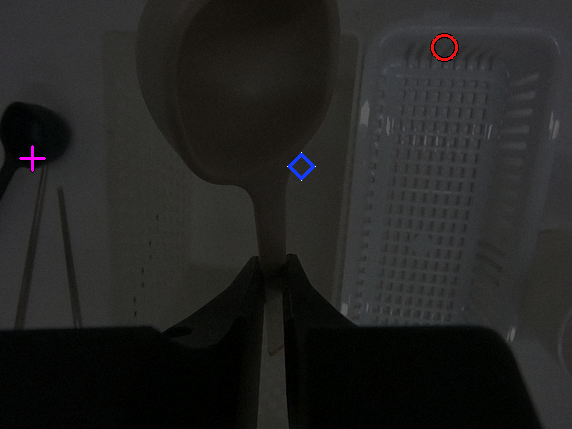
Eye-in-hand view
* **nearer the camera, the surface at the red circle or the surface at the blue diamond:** surface at the red circle
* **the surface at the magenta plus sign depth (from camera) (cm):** 26
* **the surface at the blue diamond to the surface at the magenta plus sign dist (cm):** 20
